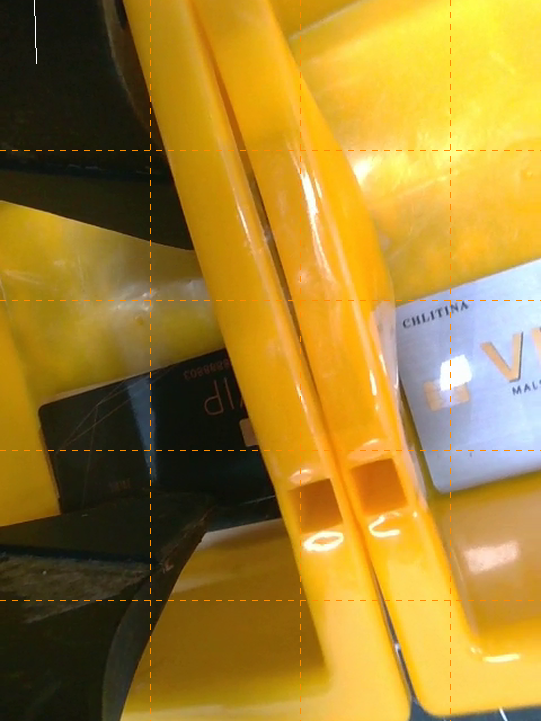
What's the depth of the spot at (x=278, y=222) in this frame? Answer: approximately 7.6 cm
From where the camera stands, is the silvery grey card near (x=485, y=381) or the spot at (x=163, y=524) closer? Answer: the spot at (x=163, y=524)
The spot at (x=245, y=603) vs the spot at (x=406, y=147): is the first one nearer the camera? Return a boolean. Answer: true
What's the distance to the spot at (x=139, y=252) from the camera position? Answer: approximately 16.2 cm
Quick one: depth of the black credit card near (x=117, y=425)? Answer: approximately 14.9 cm
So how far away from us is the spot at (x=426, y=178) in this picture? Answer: approximately 14.1 cm
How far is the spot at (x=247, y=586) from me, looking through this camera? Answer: approximately 11.4 cm
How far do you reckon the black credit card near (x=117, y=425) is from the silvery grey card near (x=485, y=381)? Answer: approximately 10.8 cm
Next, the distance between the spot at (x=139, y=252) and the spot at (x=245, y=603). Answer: approximately 11.2 cm
